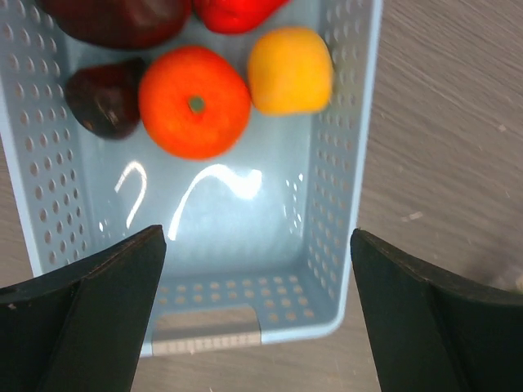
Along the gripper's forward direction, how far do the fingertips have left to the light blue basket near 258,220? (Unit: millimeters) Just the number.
92

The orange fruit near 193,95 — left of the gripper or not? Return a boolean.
True

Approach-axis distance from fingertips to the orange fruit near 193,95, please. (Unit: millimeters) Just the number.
98

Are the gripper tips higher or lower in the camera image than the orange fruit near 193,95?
Lower

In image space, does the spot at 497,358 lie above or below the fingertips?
Below

